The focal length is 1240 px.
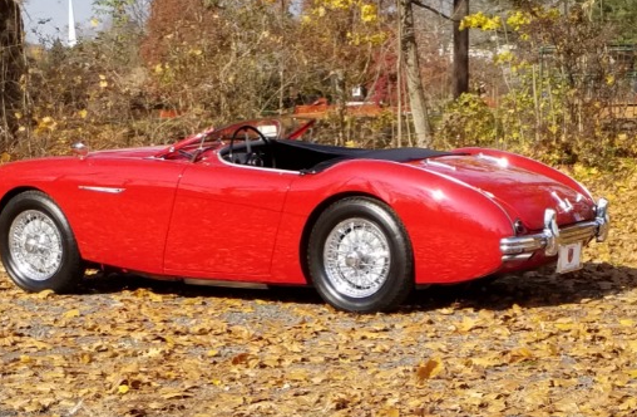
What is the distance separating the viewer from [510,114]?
1625cm

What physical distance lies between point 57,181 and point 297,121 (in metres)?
1.72

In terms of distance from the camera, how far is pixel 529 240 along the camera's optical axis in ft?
22.6

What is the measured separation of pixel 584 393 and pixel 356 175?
7.59ft

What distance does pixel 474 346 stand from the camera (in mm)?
6381

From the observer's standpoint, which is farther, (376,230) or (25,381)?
(376,230)

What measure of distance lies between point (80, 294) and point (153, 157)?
112cm

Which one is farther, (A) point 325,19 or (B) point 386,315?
(A) point 325,19

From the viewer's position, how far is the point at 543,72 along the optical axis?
15.5 metres

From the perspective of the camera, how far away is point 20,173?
8318mm

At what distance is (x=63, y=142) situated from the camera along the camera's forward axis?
14.5 m

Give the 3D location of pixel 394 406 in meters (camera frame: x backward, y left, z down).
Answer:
(-5.14, -0.31, 0.82)

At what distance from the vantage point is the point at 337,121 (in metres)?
16.5

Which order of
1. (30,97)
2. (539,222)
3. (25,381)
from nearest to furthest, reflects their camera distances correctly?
(25,381)
(539,222)
(30,97)

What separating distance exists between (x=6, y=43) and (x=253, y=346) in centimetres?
984

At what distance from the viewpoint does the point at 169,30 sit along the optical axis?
16144 millimetres

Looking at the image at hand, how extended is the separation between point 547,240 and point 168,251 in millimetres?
2400

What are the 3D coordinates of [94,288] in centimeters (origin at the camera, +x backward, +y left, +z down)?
(-863, 156, 56)

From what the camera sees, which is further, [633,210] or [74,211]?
[633,210]

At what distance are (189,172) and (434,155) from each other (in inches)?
61.5

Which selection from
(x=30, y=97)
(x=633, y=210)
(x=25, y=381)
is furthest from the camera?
(x=30, y=97)

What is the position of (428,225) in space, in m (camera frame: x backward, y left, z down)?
(-6.96, -0.62, 0.10)

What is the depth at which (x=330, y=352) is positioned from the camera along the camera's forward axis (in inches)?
250
